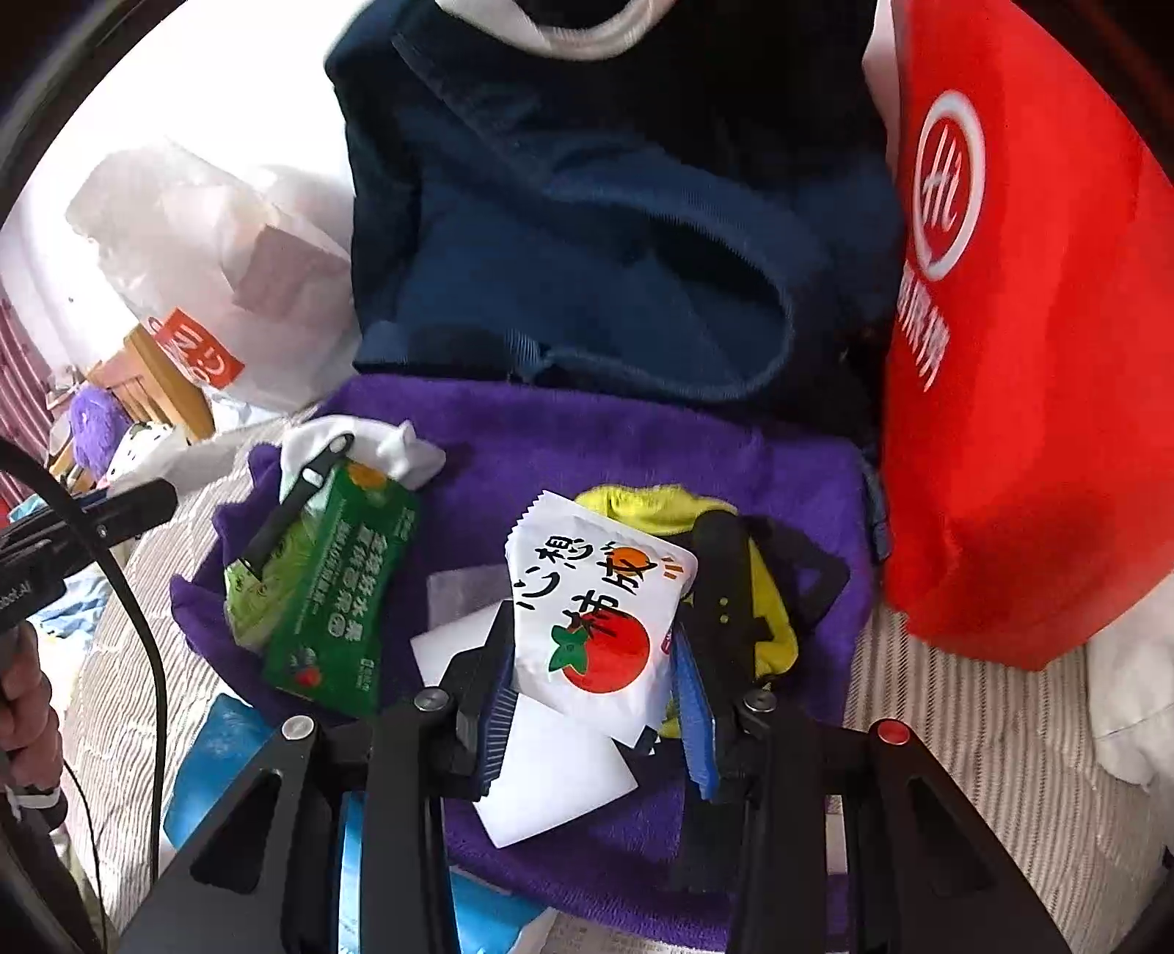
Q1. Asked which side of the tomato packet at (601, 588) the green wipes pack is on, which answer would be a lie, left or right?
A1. right

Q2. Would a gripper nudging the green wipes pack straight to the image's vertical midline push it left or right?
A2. right

